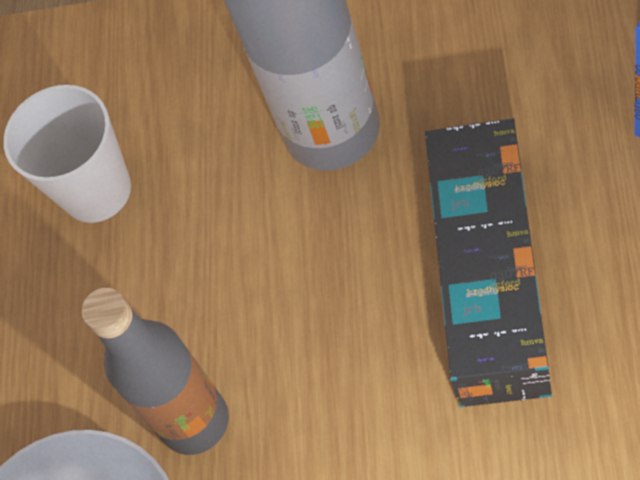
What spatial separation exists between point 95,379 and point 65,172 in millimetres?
200

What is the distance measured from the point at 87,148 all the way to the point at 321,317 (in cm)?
27.0

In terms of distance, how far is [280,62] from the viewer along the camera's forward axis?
1104 mm

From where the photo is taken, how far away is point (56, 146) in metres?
1.27

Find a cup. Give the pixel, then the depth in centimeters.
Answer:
(65, 144), 127.4 centimeters

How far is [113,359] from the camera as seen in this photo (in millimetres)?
1019

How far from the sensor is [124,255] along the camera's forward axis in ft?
4.12

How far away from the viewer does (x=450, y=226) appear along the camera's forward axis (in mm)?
1136

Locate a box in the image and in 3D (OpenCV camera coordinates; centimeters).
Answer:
(486,265), at (12.9, 2.0, 111.5)

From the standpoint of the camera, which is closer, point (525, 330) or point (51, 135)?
point (525, 330)

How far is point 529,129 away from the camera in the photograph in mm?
1236

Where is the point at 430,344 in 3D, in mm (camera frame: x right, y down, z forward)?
(89, 84, 1166)

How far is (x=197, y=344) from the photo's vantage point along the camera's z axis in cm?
120.5

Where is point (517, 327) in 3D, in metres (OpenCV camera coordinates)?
(0.149, 0.066, 1.088)

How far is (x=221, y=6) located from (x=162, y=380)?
1.482ft

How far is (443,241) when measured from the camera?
113.1 cm

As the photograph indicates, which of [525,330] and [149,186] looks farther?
[149,186]

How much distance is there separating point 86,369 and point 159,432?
12.6 cm
